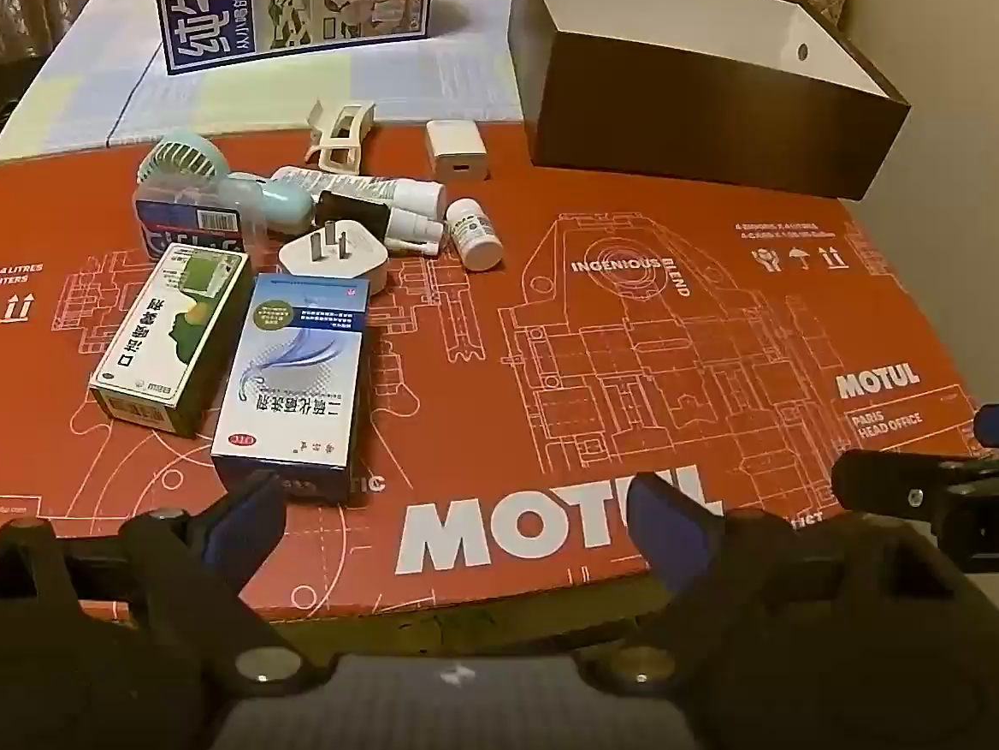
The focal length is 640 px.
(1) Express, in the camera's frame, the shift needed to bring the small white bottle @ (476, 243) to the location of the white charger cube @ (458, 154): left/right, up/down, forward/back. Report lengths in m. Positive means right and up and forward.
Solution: [-0.012, 0.077, 0.067]
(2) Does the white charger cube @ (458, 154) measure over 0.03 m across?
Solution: yes
